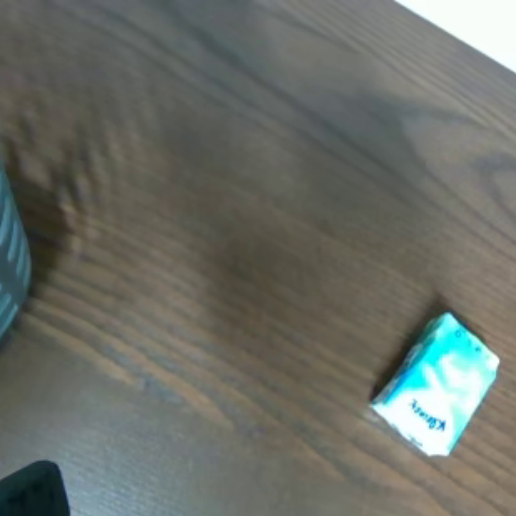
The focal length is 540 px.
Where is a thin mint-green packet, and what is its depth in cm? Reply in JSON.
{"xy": [428, 401], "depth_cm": 32.8}
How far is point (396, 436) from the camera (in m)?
0.350
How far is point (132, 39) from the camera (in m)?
0.368
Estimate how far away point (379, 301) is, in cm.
36.9
